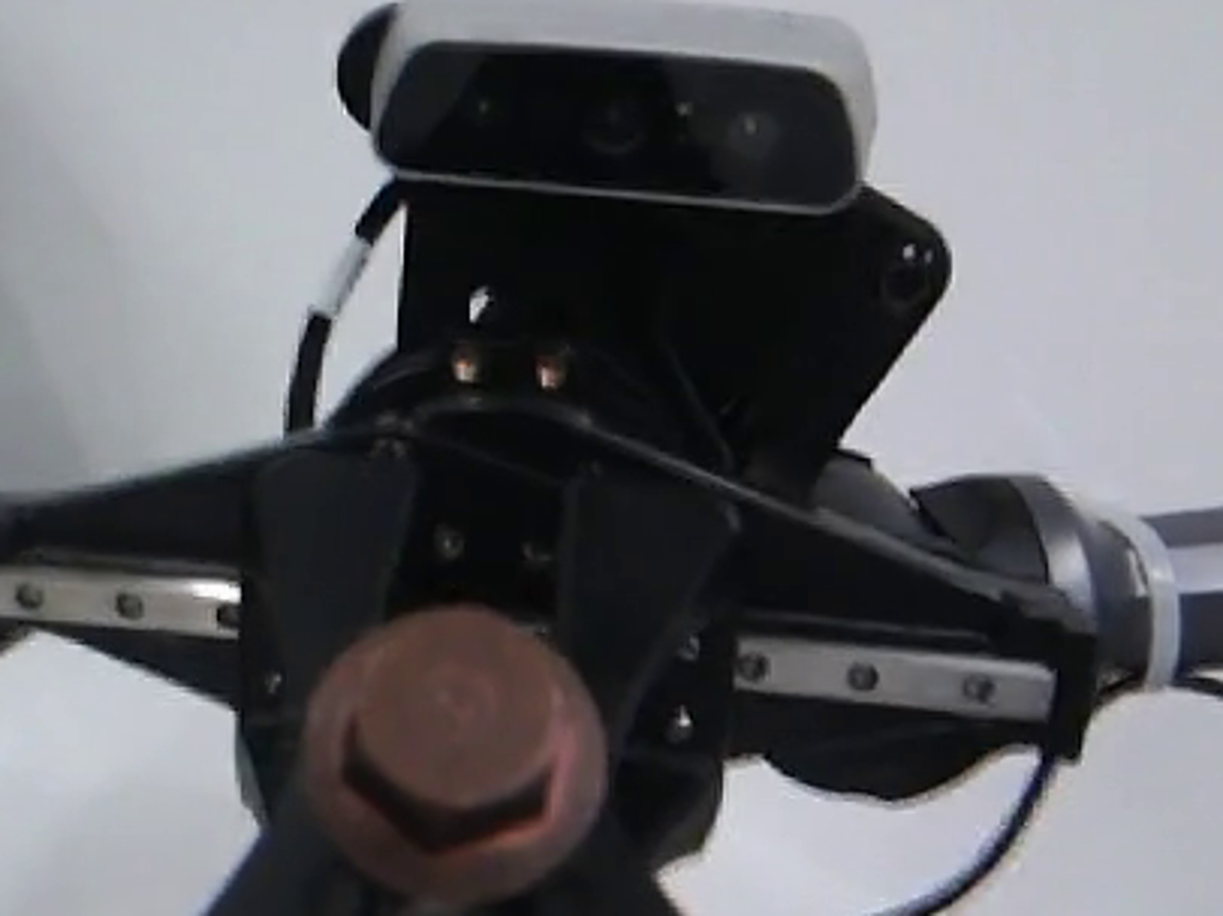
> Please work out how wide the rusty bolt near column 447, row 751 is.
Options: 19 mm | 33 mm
19 mm
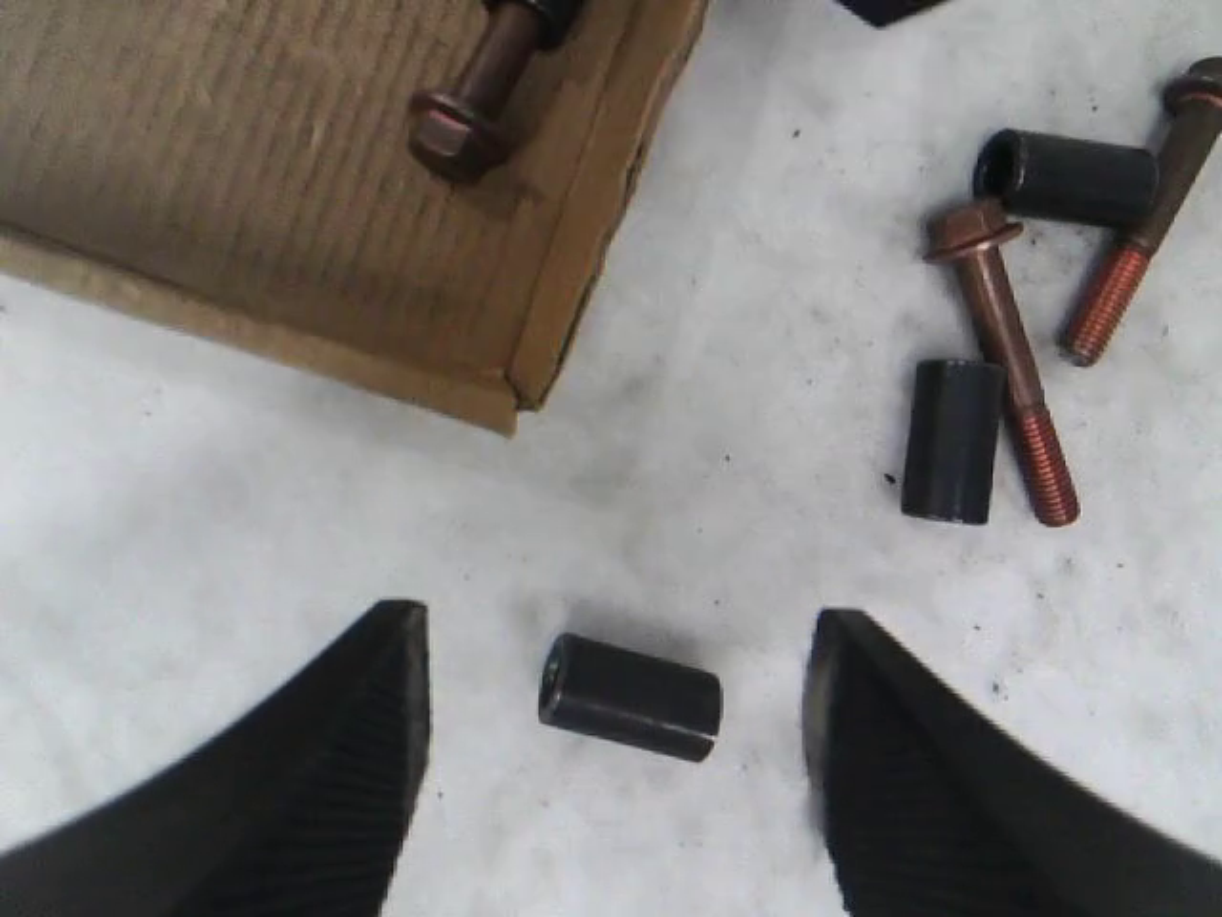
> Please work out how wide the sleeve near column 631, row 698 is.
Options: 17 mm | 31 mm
17 mm
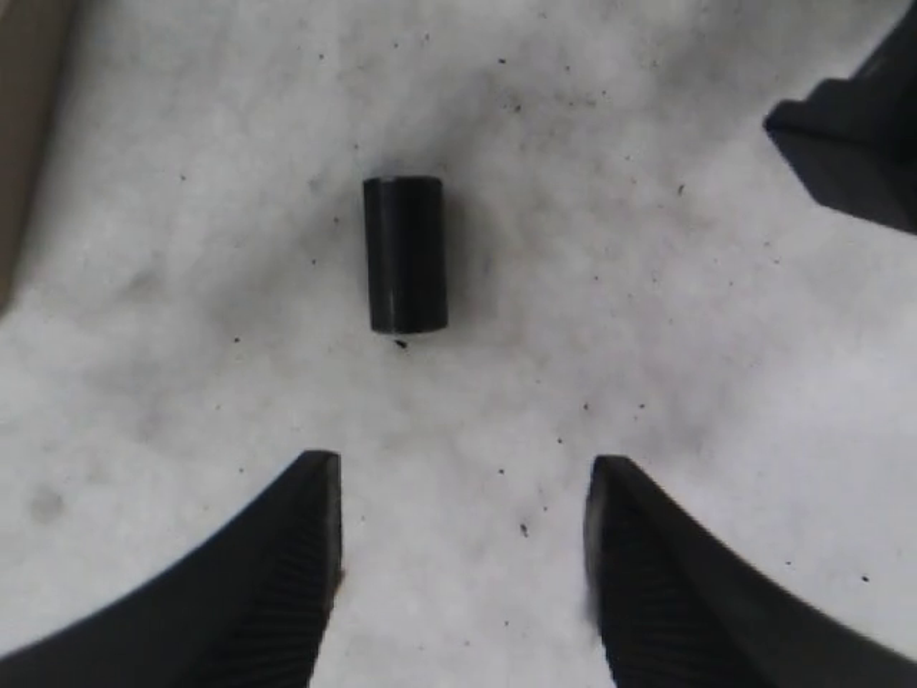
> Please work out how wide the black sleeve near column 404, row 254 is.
16 mm
